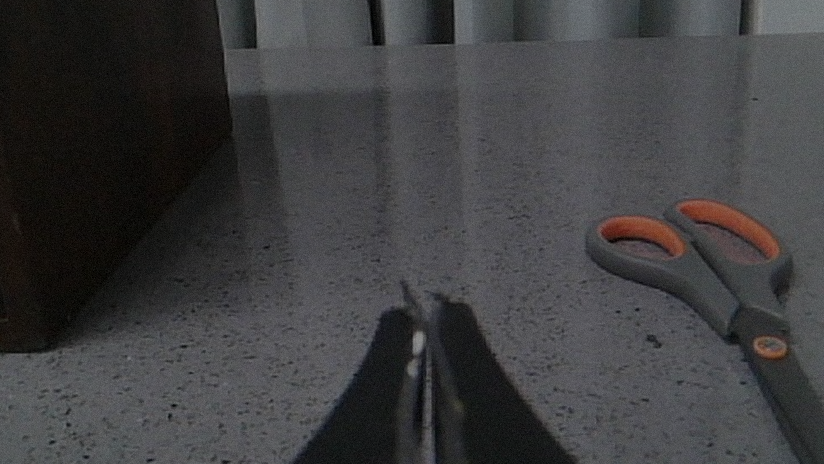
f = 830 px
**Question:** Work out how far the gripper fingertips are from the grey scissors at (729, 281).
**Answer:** Roughly 24 cm.

